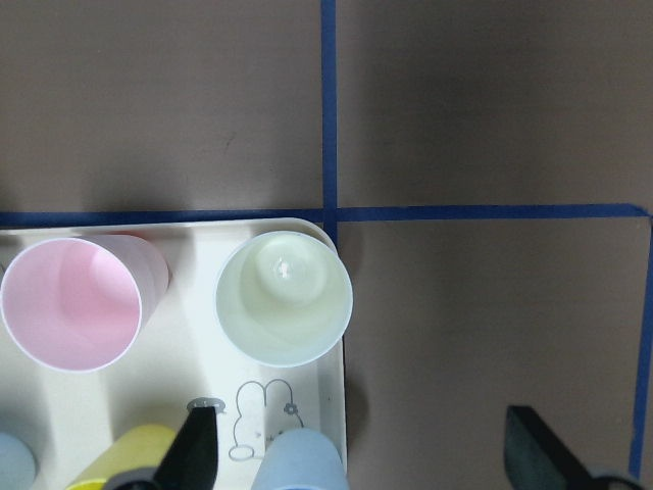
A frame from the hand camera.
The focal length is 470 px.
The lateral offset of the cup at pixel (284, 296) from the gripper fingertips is 4.7cm left.
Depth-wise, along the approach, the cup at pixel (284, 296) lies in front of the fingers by 18.6cm.
